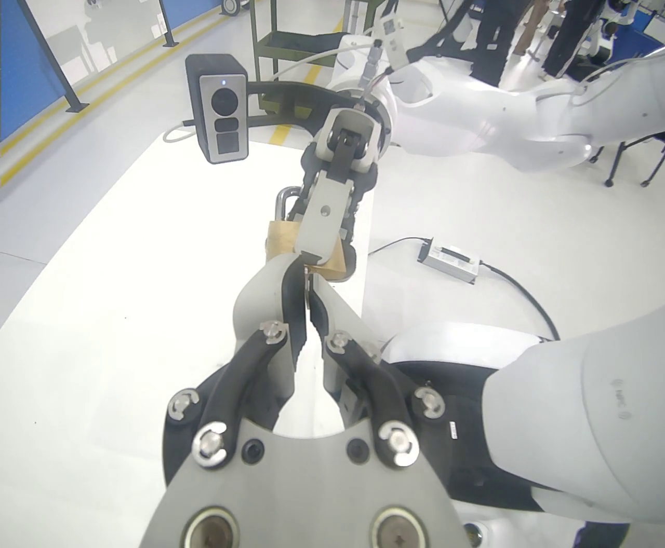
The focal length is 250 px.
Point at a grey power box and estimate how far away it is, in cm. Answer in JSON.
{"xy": [449, 259], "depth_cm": 117.2}
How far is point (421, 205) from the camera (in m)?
1.465
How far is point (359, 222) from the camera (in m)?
0.537
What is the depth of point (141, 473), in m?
0.295
